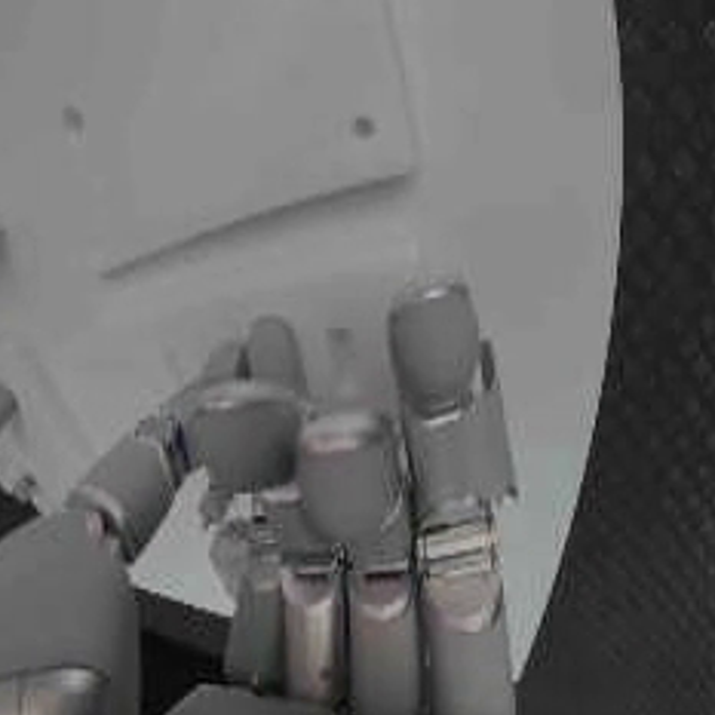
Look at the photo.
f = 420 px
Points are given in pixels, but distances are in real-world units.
From the spot at pixel (418,44), how far is the spot at pixel (566,326)?
6.7 cm
the depth at the spot at pixel (158,96)?
9.2 cm
depth of the spot at pixel (566,326)
11.3 cm
